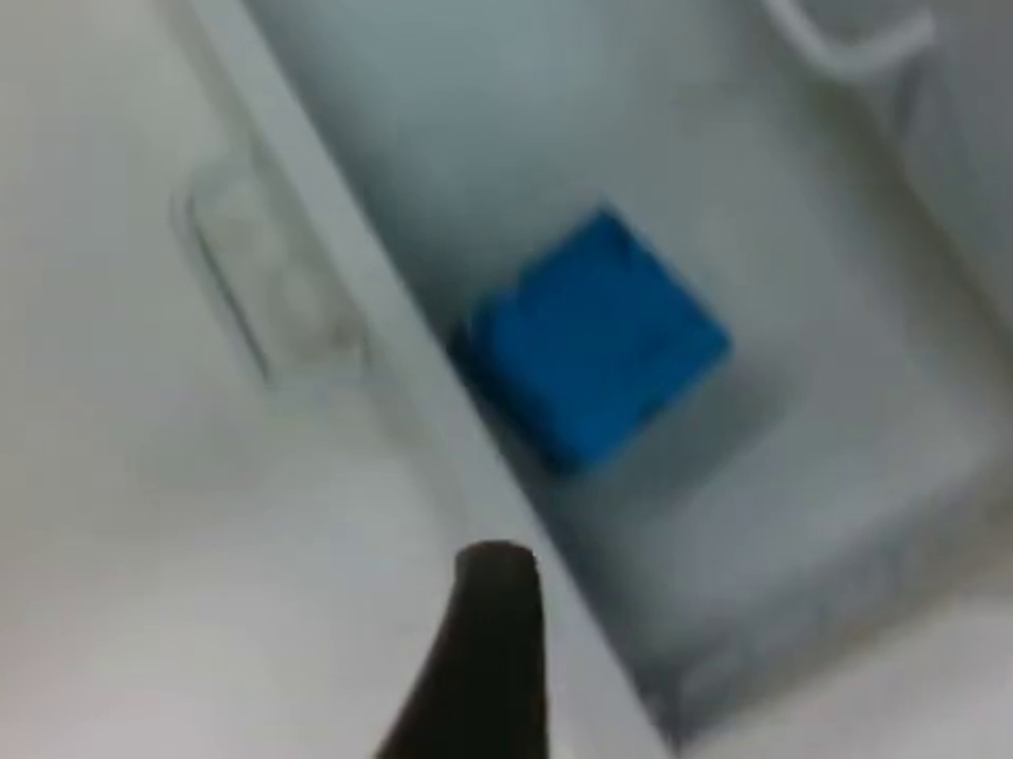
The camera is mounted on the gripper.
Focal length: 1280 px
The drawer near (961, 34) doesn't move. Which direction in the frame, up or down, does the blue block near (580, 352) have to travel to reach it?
up
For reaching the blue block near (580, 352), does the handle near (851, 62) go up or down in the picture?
down
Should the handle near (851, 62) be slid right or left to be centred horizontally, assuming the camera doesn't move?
left
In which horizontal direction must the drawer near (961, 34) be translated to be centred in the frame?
left
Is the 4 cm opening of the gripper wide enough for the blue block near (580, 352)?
no
